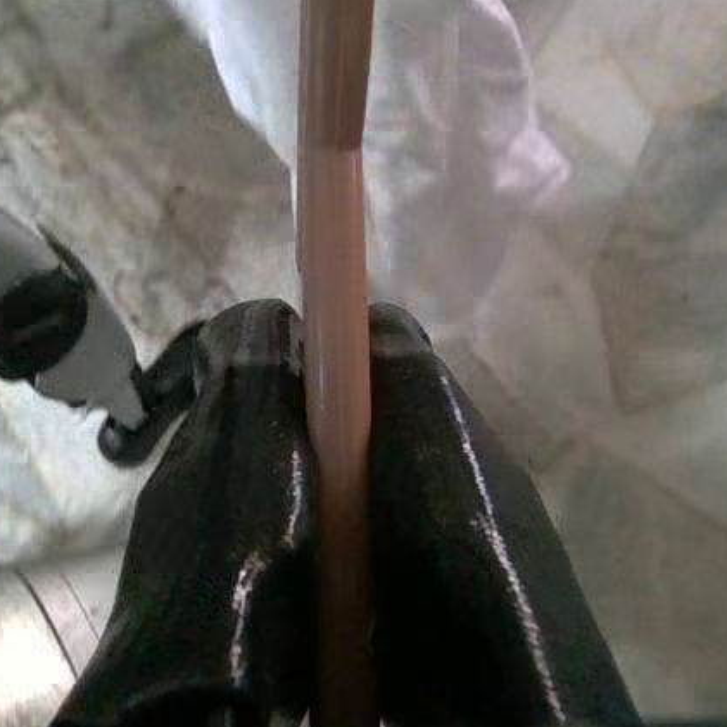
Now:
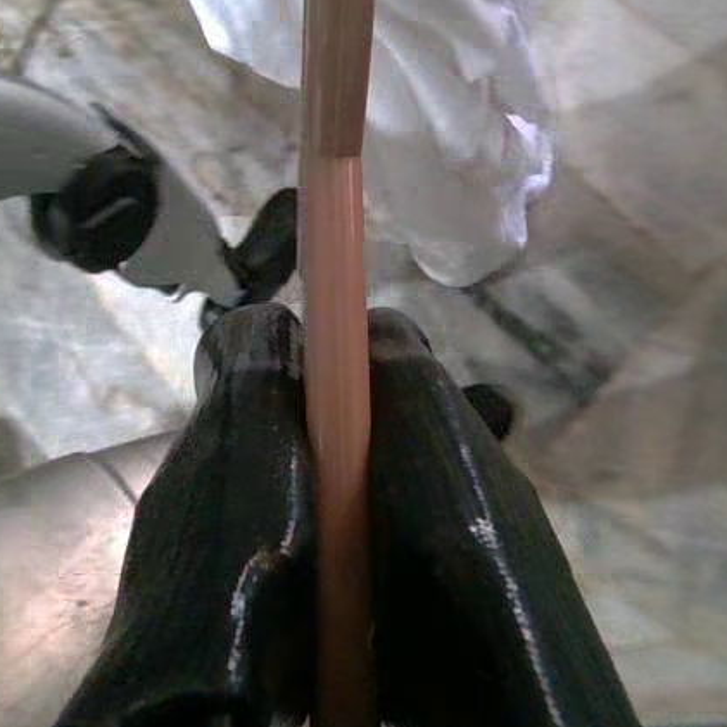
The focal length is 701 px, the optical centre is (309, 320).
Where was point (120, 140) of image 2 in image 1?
[58, 262]
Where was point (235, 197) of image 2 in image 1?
[151, 323]
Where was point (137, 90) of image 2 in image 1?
[71, 208]
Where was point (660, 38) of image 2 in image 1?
[541, 239]
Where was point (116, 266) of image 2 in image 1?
[31, 377]
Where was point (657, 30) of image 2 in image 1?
[538, 231]
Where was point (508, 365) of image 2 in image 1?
hidden
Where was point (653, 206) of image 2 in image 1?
[527, 381]
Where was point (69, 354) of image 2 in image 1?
out of view
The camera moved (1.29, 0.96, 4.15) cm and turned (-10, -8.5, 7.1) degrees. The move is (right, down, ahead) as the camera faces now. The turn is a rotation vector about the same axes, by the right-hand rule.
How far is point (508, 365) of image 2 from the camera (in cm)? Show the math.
Match in image 1: hidden, so can't triangulate
Depth by eye: about 68.7 cm
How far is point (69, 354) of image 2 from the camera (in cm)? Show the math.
Match in image 1: out of view, so can't triangulate
Depth by eye: about 86.1 cm
